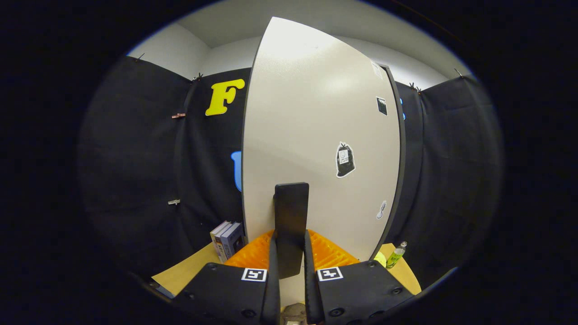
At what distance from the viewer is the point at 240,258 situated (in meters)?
0.08

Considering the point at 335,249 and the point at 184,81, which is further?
the point at 184,81

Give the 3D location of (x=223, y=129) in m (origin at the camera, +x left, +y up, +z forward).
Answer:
(0.416, 0.269, 0.803)

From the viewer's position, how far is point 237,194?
81.4 cm

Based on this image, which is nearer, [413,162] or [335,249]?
[335,249]

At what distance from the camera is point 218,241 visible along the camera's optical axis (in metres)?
0.47

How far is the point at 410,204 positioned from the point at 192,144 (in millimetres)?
1549

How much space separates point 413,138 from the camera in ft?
2.39

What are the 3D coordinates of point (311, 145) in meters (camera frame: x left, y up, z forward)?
(-0.020, 0.028, 0.151)

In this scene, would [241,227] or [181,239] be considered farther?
[181,239]

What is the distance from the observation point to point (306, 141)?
0.488 feet

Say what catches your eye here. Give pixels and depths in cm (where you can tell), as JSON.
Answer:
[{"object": "pale shoe cabinet door", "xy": [315, 135], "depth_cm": 15.3}, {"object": "small bottle", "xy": [397, 255], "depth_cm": 43.8}, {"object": "tabletop", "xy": [190, 270]}]

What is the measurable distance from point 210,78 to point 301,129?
3.789 ft

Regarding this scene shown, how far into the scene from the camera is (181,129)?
76.7 centimetres

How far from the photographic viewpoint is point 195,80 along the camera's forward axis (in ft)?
2.52

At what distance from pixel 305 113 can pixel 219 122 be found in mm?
844

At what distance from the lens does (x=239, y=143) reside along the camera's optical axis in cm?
80.7

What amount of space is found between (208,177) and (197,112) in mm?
520
